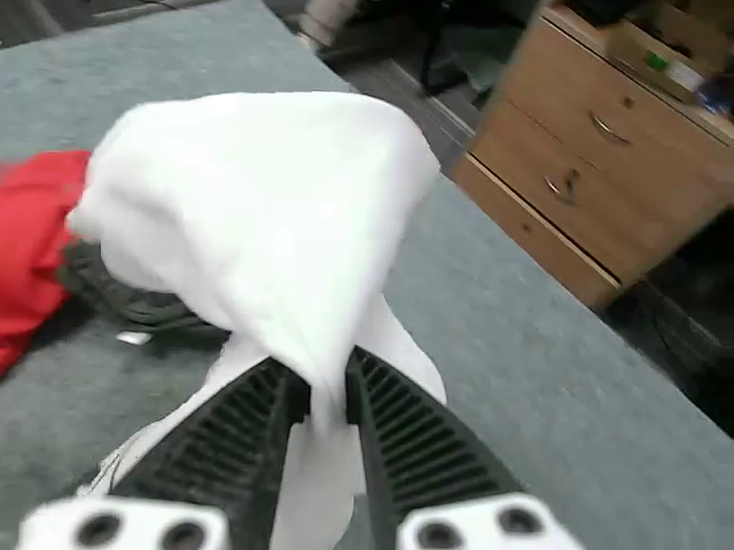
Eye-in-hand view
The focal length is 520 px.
Input: How far is point (486, 254) to point (528, 237), in metres?
Output: Close to 0.806 m.
Input: What's the distance from my viewpoint to point (86, 418), in metres?
Output: It's roughly 0.345 m from the lens.
Input: Point (668, 25) is how far from the camera, in metres?
Output: Depth: 0.913 m.
Input: Point (547, 455) or point (486, 254): which one is nearer the camera?
Output: Point (547, 455) is the nearer one.
